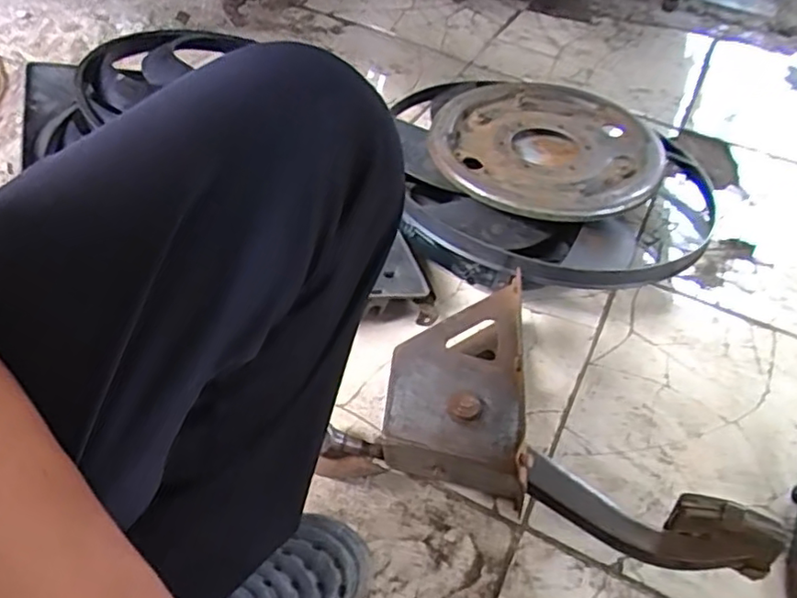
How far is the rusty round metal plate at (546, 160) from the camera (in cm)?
81.7
